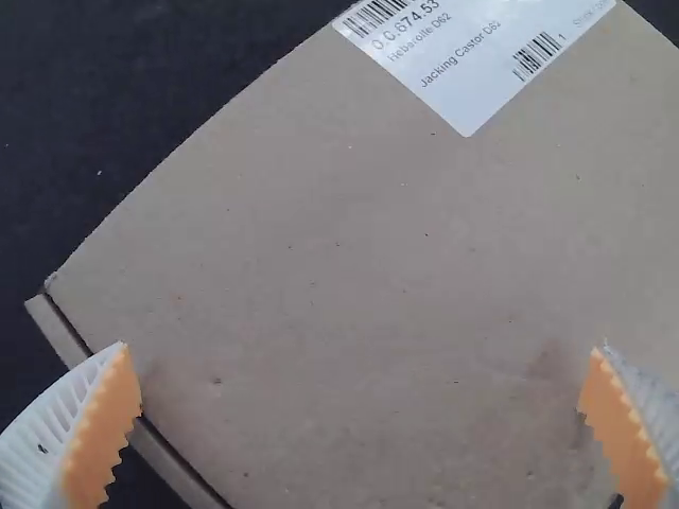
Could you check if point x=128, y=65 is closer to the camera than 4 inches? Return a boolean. False
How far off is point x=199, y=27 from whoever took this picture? Roughly 9.0 inches
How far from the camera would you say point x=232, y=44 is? Roughly 9.0 inches
